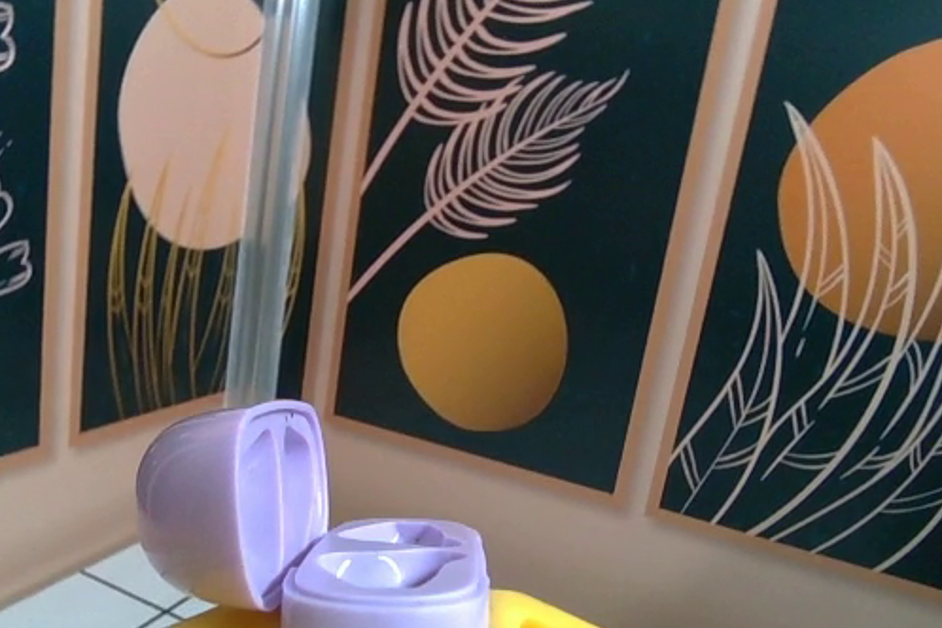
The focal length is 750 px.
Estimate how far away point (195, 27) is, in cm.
68.0
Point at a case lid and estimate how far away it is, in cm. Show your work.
Pixel: (233, 479)
Opposite edges: (228, 409), (237, 606)
Size in the image = sqrt((237 - 228)^2 + (606 - 409)^2) = 197 px
Real size ≈ 2.0 cm
Depth = focal length * real size / size in the image = 750 * 2.0 / 197 = 7.6 cm
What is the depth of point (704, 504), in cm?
67.3
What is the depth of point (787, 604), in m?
0.650
